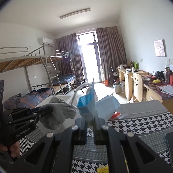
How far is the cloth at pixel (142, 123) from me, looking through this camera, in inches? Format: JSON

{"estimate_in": 11.8}

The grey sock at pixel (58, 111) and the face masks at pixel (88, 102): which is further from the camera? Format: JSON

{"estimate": "grey sock"}

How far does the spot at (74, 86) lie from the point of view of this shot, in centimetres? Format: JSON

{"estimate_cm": 372.1}

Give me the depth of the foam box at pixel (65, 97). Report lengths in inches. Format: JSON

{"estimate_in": 16.0}

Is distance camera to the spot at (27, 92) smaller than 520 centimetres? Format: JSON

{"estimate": true}

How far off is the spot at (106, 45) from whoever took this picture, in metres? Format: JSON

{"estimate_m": 3.317}

